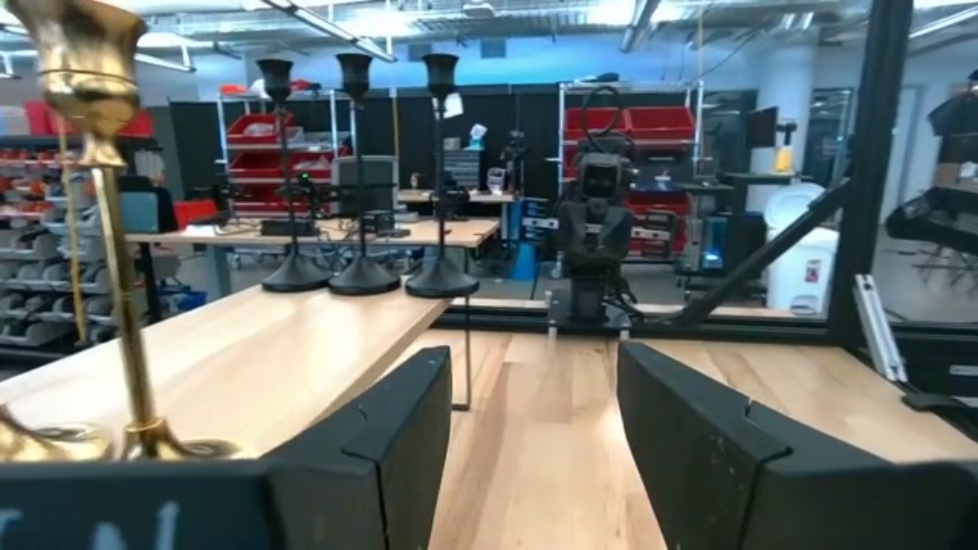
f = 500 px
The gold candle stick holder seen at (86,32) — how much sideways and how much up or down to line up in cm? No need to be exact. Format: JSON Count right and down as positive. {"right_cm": -12, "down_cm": -7}
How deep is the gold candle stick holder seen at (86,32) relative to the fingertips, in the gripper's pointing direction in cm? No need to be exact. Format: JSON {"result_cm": 5}
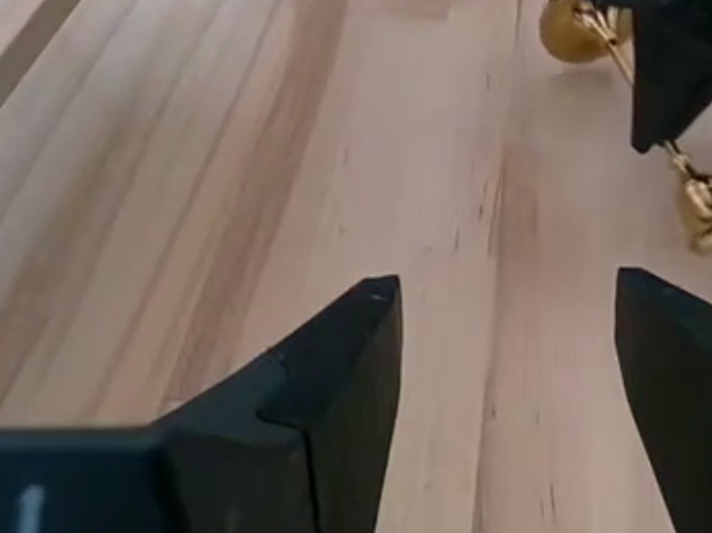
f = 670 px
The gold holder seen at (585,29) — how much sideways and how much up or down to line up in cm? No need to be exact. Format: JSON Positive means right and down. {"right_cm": 6, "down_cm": -1}
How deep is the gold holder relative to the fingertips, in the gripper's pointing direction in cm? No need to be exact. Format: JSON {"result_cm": 29}
